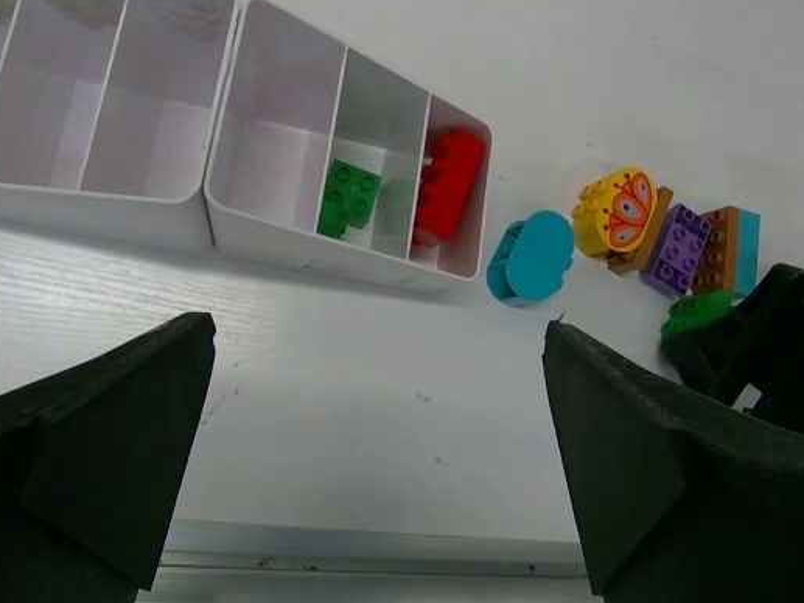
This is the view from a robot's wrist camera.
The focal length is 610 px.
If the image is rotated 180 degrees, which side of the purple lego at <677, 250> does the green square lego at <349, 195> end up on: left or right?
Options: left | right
right

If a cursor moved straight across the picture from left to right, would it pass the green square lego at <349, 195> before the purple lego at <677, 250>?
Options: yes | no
yes

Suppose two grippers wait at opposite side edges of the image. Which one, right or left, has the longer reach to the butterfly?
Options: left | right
left

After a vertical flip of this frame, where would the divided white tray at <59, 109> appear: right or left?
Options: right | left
left

